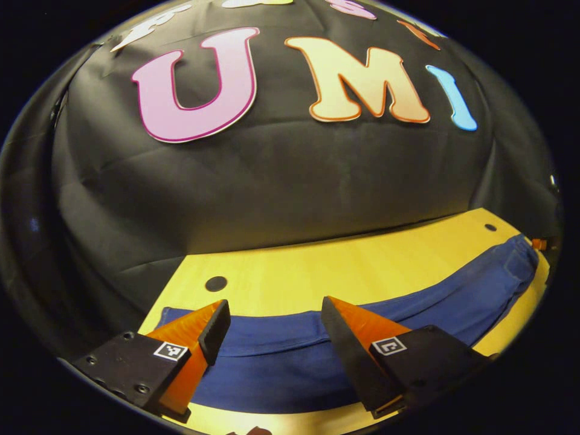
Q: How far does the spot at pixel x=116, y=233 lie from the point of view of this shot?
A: 40.0cm
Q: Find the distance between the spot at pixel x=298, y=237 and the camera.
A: 48.4cm
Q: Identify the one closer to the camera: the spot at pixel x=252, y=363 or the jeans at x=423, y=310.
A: the spot at pixel x=252, y=363
